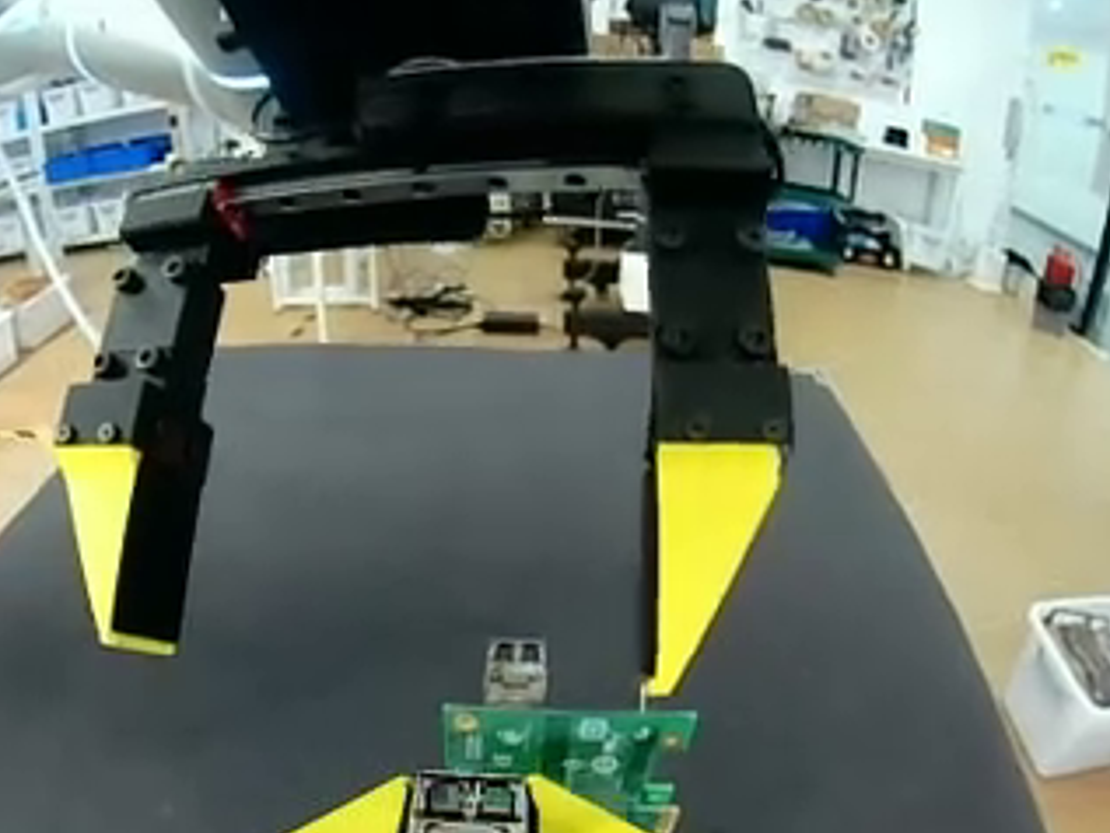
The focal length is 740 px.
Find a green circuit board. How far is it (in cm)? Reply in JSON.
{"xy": [600, 754], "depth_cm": 19.1}
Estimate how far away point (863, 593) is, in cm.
42.6
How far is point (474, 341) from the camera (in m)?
2.575
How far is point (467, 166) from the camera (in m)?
0.133
